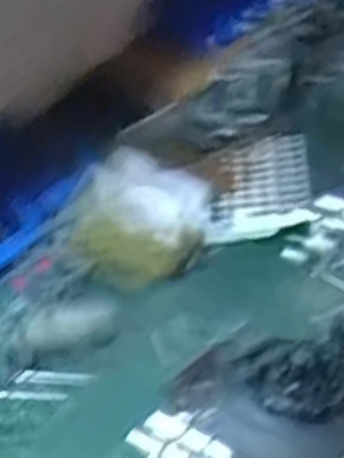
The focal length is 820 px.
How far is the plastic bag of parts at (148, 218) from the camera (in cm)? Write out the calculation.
Endpoints: (178, 169), (124, 289)
True size ≈ 17.7 cm
Size in the image = √((178 - 124)² + (289 - 169)²) = 132 px
Depth = focal length · true size / size in the image = 820 · 17.7 / 132 = 110.0 cm
